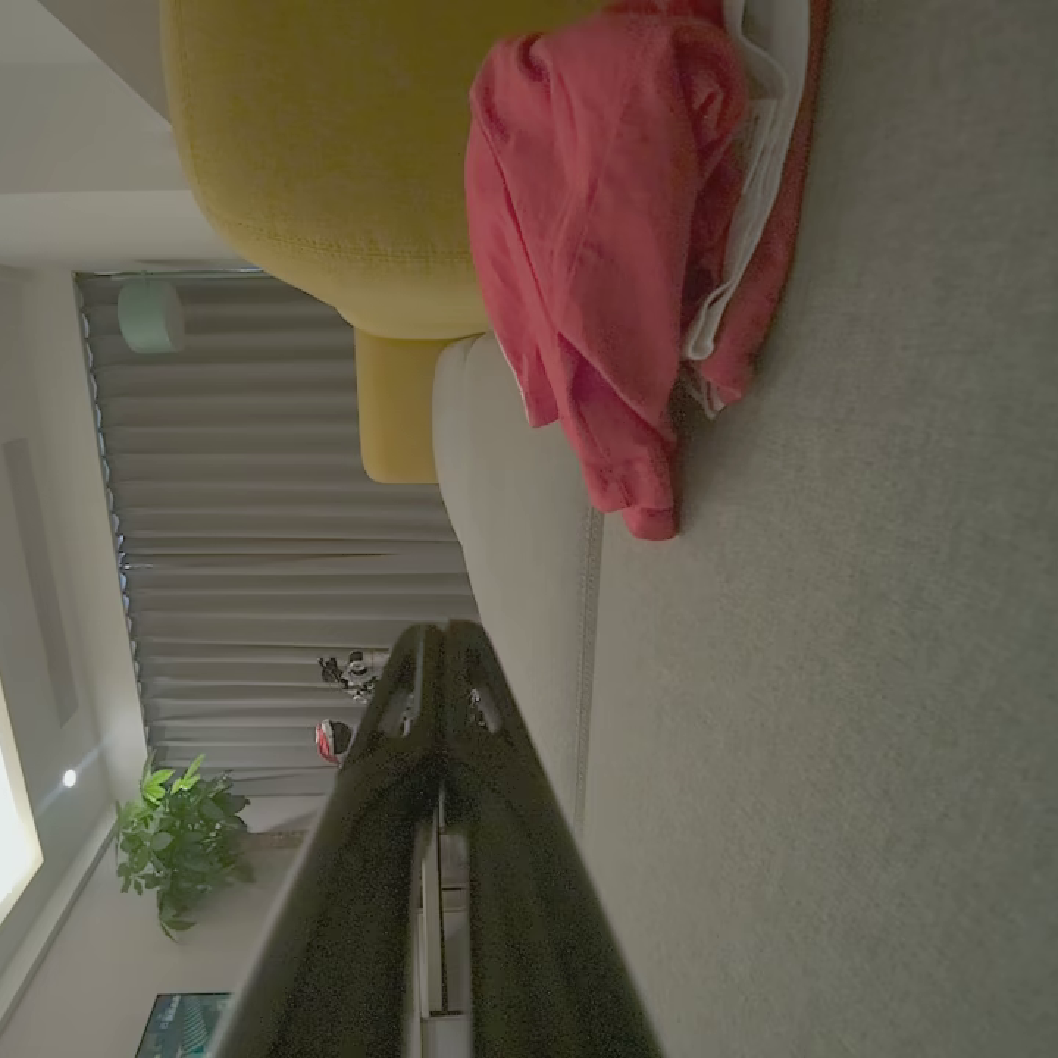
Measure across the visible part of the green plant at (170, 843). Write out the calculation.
True size ~ 67.2 cm
Edge pixels: (121, 881), (236, 794)
Size in pixels = sqrt((236 - 121)**2 + (881 - 794)**2) = 144 px
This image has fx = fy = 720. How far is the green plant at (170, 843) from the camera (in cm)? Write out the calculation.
Distance = focal length * true size / size in pixels = 720 * 67.2 / 144 = 336.0 cm
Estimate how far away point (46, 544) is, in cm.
369.2
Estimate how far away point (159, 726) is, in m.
4.27
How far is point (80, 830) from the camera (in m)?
3.92
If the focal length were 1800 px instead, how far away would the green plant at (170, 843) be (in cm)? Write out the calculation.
Distance = focal length * true size / size in pixels = 1800 * 67.2 / 144 = 840.0 cm
